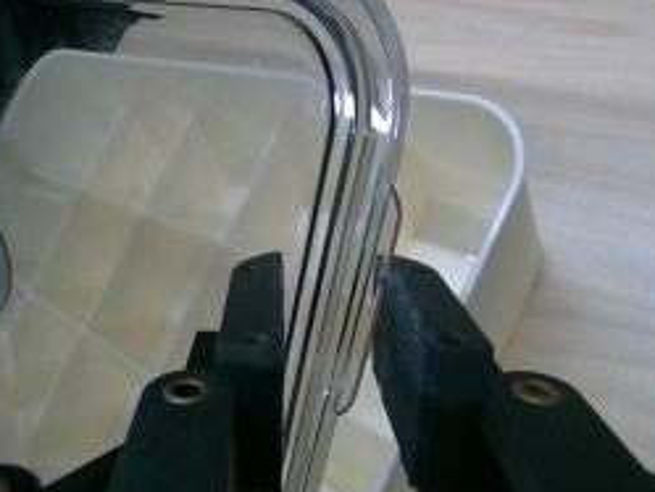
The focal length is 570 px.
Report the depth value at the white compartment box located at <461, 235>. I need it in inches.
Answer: 9.5 inches
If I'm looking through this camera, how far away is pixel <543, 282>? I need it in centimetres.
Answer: 22.5 centimetres
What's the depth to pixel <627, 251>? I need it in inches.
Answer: 8.5 inches
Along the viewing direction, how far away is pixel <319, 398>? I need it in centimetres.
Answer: 10.2 centimetres
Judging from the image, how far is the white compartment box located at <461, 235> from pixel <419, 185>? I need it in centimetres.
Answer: 2.7 centimetres
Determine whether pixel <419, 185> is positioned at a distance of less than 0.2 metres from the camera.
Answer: nope
